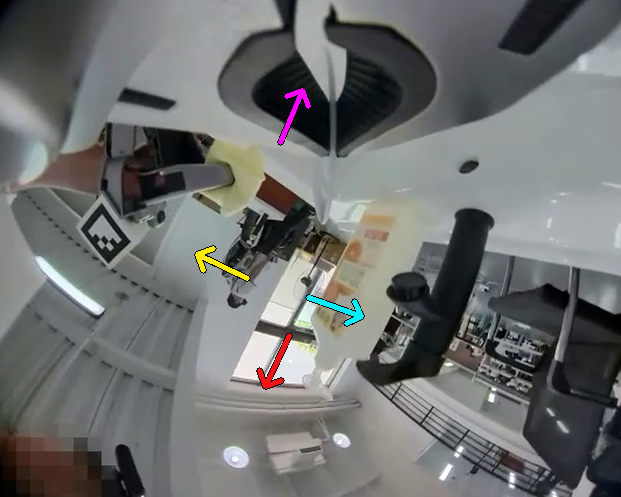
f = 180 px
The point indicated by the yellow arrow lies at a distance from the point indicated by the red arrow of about 4.0 m.
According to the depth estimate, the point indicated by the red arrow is 4.3 m from the camera.
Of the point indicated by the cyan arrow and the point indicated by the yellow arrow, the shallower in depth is the point indicated by the cyan arrow.
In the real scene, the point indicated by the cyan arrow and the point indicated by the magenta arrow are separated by 0.2 m, point to point.
